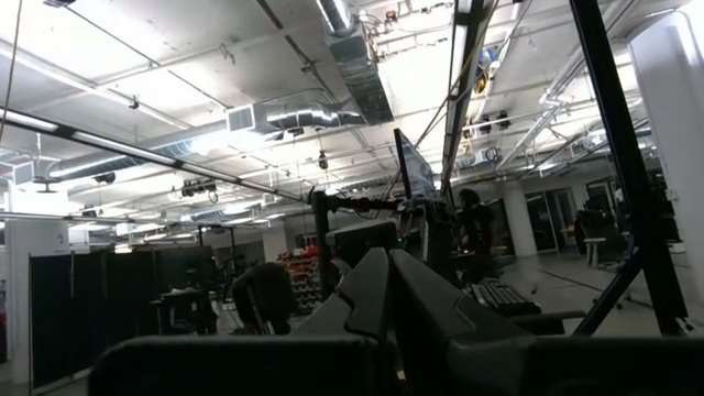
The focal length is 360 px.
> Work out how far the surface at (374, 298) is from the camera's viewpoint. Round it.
Roughly 7 cm
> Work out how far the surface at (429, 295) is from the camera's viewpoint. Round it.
Roughly 7 cm
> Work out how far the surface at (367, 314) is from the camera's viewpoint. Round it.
Roughly 7 cm
